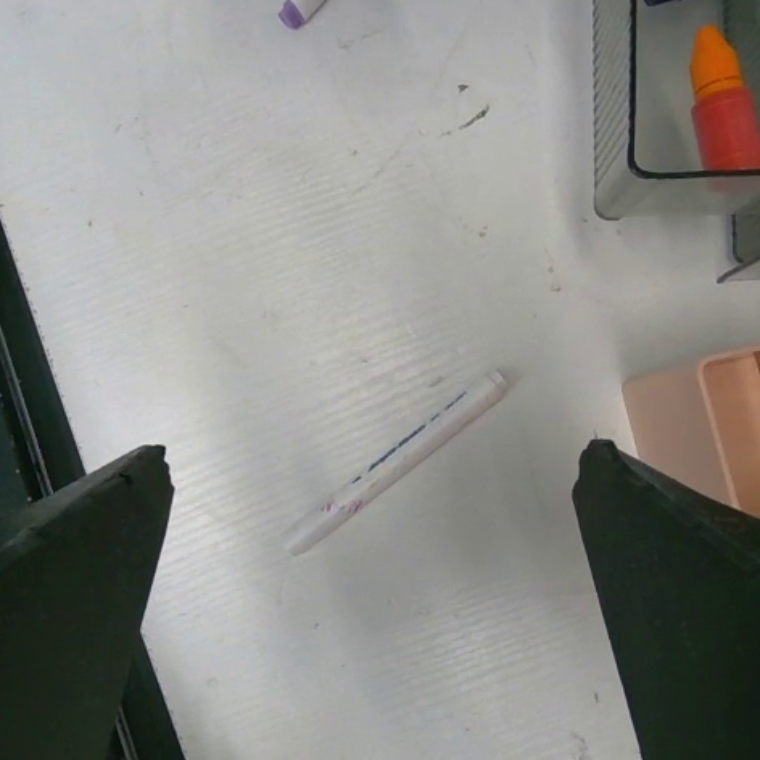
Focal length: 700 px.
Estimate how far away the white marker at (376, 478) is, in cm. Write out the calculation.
Real span ≈ 12.4 cm
Endpoints: (286, 549), (503, 378)
Span in pixels = √((503 - 286)² + (549 - 378)²) = 276 px
Depth = focal length · real span / span in pixels = 700 · 12.4 / 276 = 31.4 cm
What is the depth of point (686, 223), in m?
0.321
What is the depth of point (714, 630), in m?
0.089
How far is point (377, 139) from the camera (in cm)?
33.1
